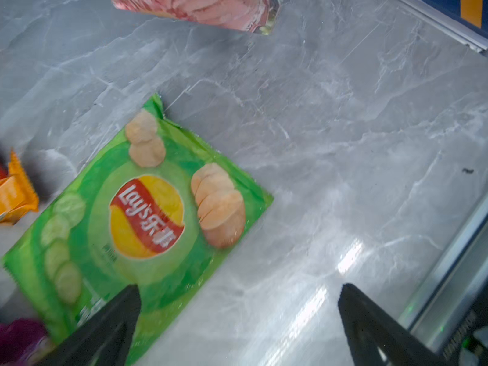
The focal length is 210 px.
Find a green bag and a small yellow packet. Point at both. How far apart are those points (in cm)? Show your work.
Green bag: at (146, 223), depth ≈ 20.2 cm
Small yellow packet: at (10, 199), depth ≈ 21.4 cm
Offset across the image ≈ 15.0 cm
Depth offset = 21.4 − 20.2 = 1.2 cm
Total distance = √(offset across the image² + depth offset²) = √(15.0² + 1.2²) = 15.0 cm
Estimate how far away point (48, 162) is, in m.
0.238
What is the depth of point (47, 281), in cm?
19.8
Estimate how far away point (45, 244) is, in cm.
20.5
